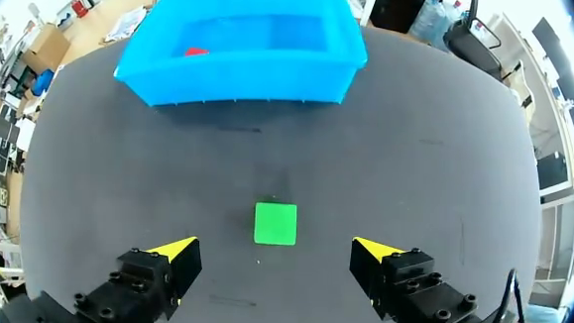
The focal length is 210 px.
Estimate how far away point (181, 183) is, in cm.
17.7
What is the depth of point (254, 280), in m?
0.157
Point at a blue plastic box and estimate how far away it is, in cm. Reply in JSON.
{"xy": [280, 35], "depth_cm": 22.3}
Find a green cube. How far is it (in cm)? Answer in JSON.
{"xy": [275, 219], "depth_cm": 14.2}
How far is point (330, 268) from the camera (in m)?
0.160
